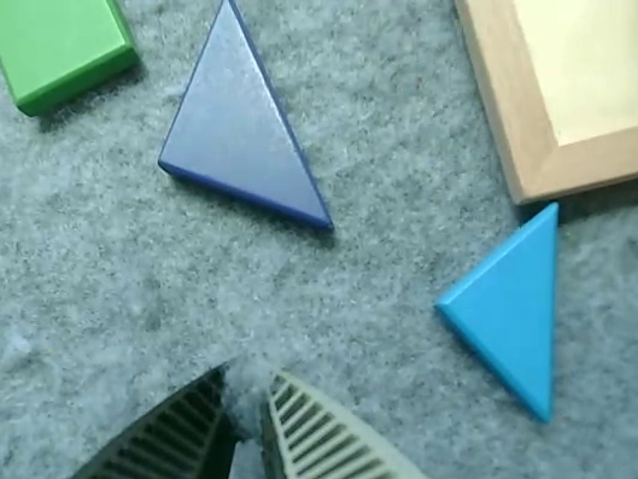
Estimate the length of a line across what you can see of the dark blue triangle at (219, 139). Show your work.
Physical size: about 3.2 cm
Edge pixels: (161, 166), (282, 112)
Size in pixels = sqrt((282 - 161)^2 + (166 - 112)^2) = 133 px
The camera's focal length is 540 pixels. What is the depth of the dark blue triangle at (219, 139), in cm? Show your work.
Distance = focal length * physical size / size in pixels = 540 * 3.2 / 133 = 13.0 cm
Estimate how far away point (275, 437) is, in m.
0.10
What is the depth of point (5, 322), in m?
0.15
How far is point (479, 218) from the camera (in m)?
0.13
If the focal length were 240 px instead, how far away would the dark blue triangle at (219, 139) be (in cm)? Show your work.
Distance = focal length * physical size / size in pixels = 240 * 3.2 / 133 = 5.8 cm
